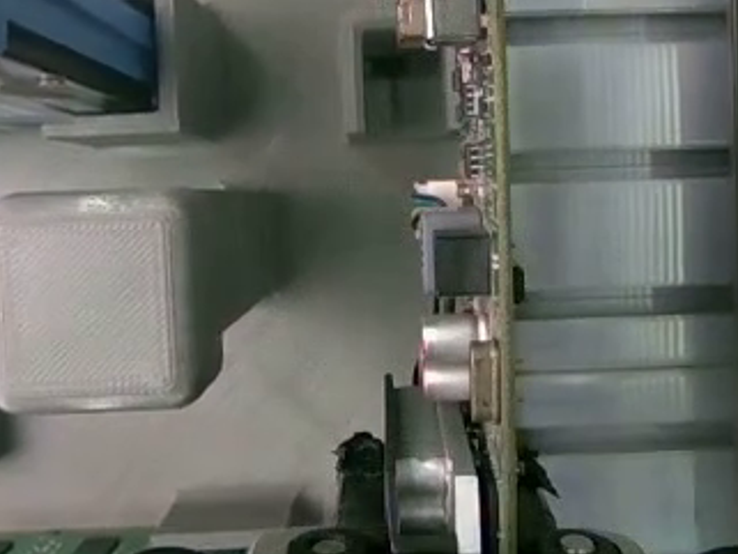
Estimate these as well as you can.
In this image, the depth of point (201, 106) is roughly 24 cm.
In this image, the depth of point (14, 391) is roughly 12 cm.
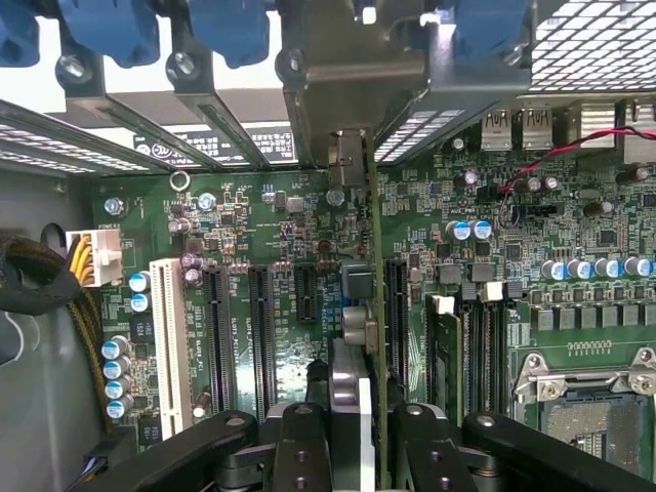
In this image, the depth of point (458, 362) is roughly 16 cm.
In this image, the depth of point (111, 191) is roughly 18 cm.
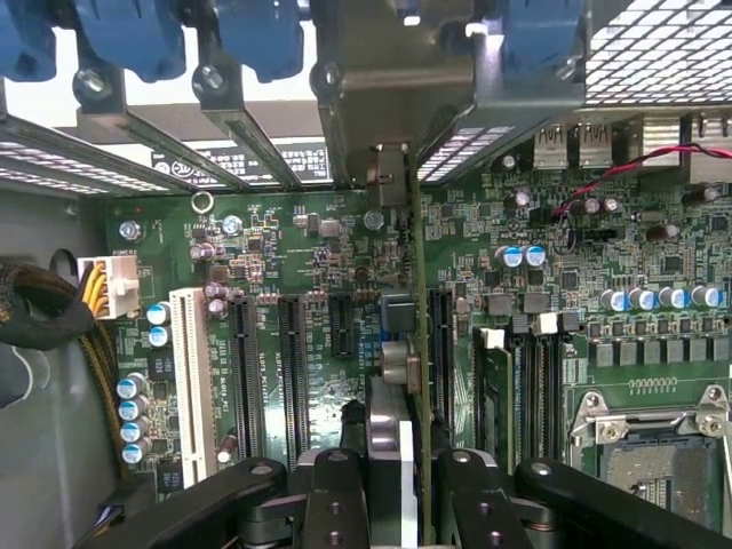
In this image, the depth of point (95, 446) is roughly 18 cm.
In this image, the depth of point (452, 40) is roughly 8 cm.
